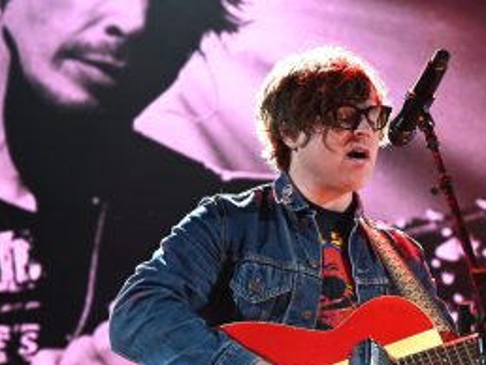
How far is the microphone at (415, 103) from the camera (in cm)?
288.5
